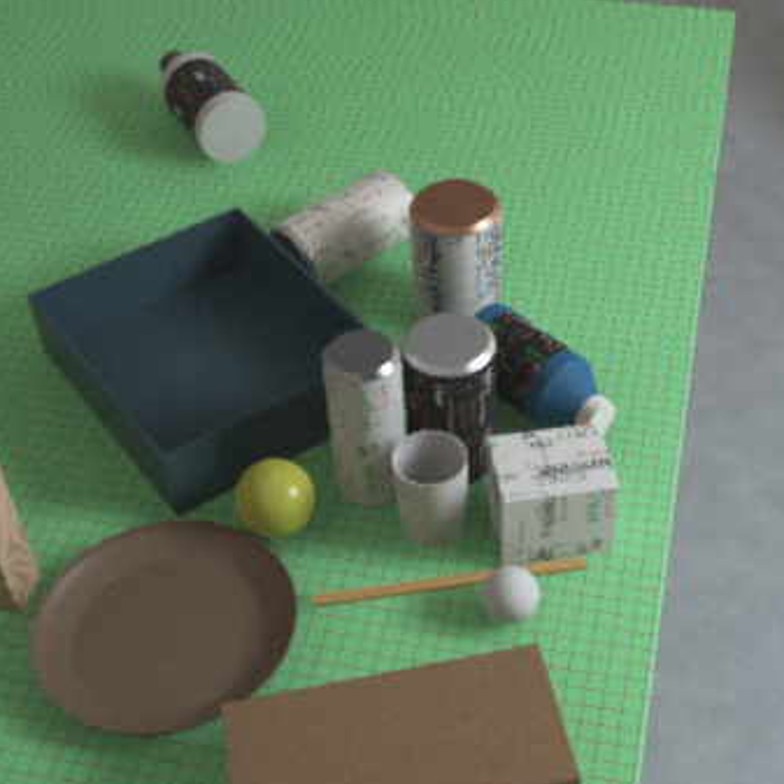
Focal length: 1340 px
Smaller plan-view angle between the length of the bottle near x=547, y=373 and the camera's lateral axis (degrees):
50
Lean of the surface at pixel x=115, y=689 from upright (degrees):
90
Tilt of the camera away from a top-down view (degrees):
47
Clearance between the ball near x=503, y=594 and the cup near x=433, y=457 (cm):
5.1
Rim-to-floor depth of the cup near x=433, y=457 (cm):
6.8
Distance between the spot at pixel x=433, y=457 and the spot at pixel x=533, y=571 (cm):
10.8
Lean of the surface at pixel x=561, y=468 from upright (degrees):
90
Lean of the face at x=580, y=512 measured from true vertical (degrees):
0
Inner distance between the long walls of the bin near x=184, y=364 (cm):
18.8
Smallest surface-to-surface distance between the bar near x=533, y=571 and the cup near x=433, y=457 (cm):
2.8
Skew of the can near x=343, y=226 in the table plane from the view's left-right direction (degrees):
41
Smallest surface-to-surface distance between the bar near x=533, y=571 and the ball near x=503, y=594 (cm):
1.2
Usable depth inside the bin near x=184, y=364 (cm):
5.9
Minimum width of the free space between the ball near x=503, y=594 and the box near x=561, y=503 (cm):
2.1
